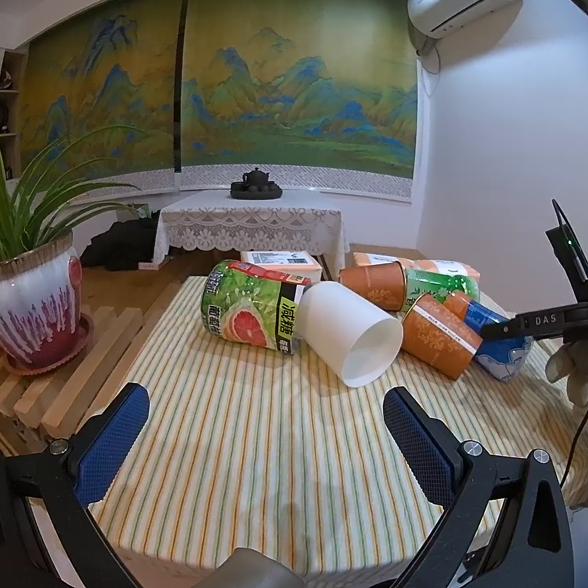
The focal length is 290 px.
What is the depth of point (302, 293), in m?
0.261
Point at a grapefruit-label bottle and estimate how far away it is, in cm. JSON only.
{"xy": [251, 312], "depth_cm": 26.4}
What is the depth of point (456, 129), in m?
1.079
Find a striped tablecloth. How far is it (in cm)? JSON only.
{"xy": [265, 449], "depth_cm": 19.4}
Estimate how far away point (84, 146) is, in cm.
146.3
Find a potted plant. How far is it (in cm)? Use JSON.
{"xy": [24, 300], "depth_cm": 20.9}
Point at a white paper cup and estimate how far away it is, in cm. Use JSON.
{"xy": [350, 333], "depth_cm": 22.7}
